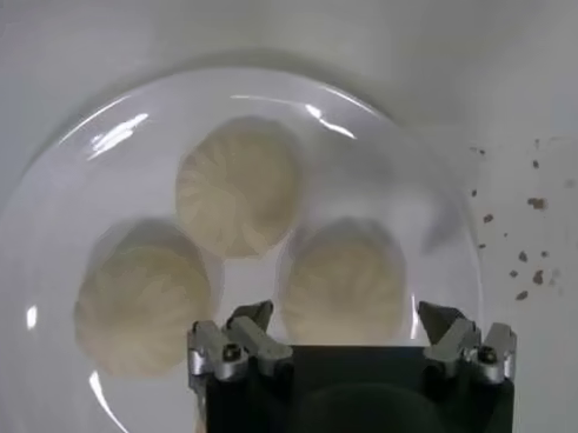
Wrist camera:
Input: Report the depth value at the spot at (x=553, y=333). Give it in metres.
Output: It's 0.263 m away.
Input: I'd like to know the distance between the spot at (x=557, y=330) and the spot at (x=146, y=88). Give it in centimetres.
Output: ~32.7 cm
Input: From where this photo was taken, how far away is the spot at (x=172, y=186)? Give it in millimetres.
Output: Somewhere near 261 mm.
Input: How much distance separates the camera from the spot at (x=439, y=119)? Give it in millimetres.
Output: 266 mm, roughly.
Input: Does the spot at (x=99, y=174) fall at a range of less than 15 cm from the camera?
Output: nope
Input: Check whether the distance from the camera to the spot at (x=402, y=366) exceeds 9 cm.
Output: yep
